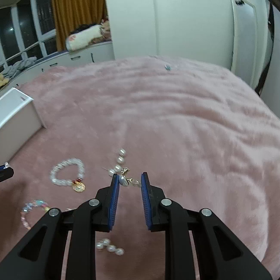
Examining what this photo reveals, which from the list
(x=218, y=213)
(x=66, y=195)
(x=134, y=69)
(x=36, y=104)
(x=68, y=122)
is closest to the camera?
(x=218, y=213)

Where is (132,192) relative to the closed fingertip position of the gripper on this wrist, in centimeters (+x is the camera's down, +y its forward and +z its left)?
(3.8, 5.7, 0.3)

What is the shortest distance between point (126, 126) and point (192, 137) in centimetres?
13.7

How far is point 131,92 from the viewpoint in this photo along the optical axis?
35.9cm

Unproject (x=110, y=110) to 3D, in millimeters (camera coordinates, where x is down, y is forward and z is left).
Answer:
(-73, 313, 71)

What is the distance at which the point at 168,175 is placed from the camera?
0.650 ft

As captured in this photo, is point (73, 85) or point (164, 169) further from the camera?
point (73, 85)

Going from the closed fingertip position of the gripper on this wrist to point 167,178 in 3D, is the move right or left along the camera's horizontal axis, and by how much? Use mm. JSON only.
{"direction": "right", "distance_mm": 50}

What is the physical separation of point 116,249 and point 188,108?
314 millimetres

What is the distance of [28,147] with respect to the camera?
24.2 centimetres

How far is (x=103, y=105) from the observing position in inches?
12.81

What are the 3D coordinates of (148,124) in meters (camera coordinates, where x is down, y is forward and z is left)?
(-0.031, 0.273, -0.018)

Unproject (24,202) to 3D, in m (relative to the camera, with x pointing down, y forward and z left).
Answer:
(0.119, 0.156, 0.218)

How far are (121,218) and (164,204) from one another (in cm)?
12.0

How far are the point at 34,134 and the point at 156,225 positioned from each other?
362 mm

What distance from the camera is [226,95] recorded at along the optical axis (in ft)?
1.092

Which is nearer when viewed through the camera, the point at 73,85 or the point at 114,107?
the point at 114,107

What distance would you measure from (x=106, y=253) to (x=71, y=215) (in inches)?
5.01

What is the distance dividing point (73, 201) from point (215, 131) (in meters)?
0.292

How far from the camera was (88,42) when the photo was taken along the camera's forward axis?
1.093 metres

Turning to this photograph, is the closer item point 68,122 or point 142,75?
point 68,122

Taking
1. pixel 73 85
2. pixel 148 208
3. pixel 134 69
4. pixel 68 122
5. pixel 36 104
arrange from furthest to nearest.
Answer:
1. pixel 134 69
2. pixel 73 85
3. pixel 36 104
4. pixel 68 122
5. pixel 148 208

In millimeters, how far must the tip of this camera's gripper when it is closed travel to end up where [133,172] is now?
80

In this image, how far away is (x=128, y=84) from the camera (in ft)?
1.274

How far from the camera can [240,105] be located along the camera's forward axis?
294 millimetres

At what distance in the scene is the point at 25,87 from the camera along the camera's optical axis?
40.4 centimetres

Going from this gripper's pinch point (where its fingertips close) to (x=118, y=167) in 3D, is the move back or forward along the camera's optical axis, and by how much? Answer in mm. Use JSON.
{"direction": "forward", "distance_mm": 85}
